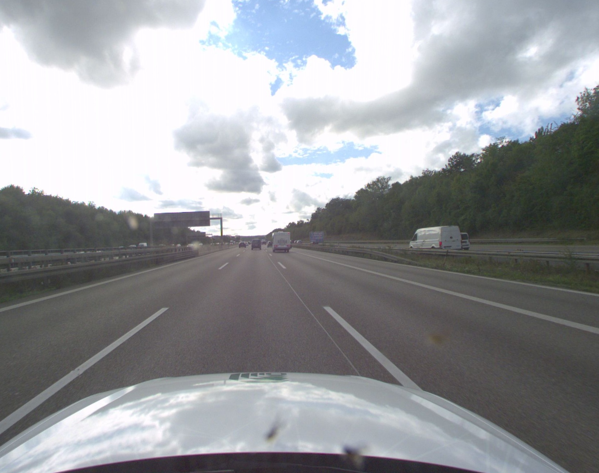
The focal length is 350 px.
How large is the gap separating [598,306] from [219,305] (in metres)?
8.35

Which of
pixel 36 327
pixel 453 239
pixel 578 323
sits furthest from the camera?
pixel 453 239

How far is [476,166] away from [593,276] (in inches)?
2288

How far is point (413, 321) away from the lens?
22.3ft

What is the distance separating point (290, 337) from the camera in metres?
5.56

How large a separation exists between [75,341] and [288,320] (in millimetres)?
3653

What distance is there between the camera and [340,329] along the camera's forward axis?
6.08 m

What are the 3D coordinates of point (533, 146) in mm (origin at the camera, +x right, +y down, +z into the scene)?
(36459, -14034, 61568)

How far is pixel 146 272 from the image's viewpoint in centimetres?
1718

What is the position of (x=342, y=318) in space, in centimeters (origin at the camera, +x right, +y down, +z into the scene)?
(76, 158, 694)

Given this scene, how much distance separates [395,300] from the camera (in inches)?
361

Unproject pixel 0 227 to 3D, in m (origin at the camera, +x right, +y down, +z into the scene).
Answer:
(-59.68, -1.83, 62.50)

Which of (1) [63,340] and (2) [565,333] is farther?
(2) [565,333]

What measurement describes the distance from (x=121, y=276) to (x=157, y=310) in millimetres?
9055

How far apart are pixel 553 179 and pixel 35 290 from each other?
53.2m

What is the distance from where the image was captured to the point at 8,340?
5.01m

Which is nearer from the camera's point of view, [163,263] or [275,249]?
[163,263]

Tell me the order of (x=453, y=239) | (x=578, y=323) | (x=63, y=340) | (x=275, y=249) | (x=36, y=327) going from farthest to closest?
1. (x=275, y=249)
2. (x=453, y=239)
3. (x=578, y=323)
4. (x=36, y=327)
5. (x=63, y=340)

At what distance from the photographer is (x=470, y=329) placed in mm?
6258

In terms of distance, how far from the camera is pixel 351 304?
860 centimetres

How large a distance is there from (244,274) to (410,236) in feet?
203

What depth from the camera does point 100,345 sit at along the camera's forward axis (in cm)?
482
